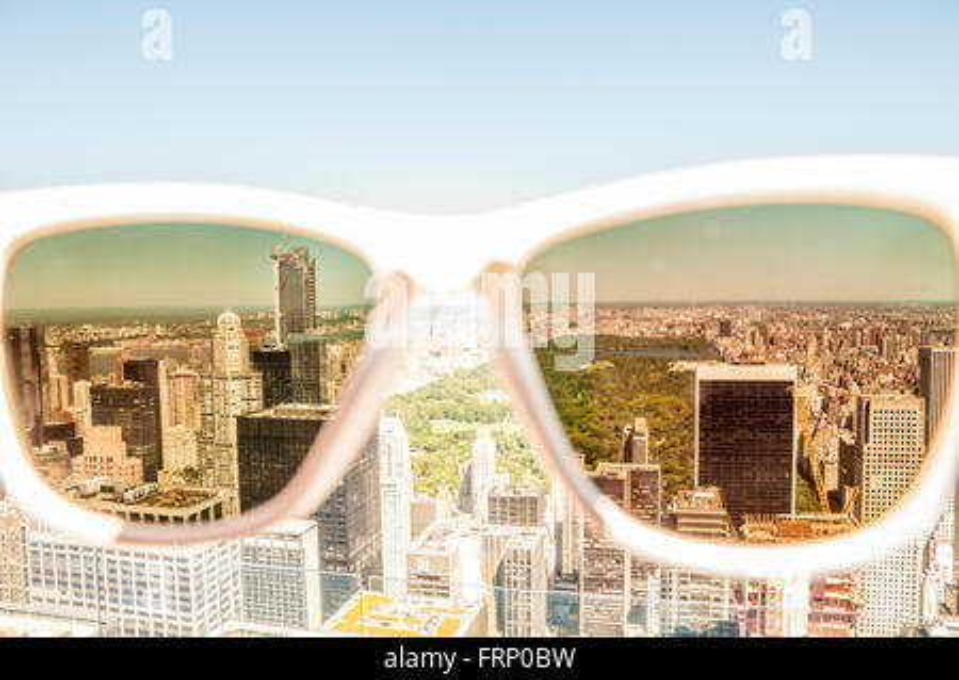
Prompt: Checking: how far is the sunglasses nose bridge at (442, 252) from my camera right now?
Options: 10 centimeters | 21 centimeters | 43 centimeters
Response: 10 centimeters

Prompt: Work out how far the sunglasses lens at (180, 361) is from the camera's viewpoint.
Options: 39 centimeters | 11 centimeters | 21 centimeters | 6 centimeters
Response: 11 centimeters

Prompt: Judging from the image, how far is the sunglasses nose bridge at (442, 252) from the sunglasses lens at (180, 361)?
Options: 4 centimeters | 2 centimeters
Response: 4 centimeters

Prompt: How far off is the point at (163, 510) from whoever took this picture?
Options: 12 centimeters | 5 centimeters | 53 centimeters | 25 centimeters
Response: 12 centimeters

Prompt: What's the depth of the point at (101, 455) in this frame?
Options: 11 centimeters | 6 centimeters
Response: 11 centimeters

